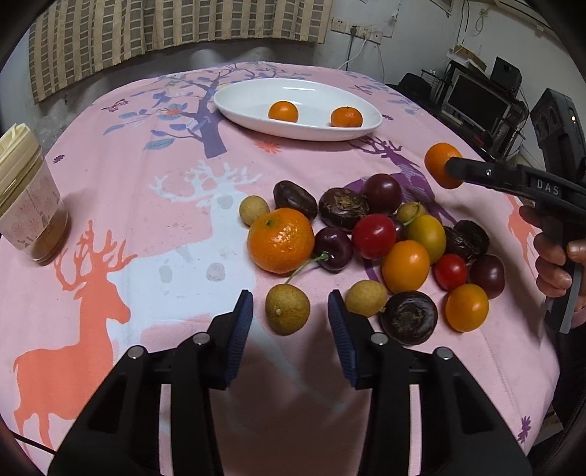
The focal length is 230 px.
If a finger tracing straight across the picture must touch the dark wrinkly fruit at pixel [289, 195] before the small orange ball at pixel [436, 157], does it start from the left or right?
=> Left
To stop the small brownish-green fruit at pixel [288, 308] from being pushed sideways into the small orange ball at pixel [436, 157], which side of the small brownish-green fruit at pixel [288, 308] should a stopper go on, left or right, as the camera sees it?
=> Right
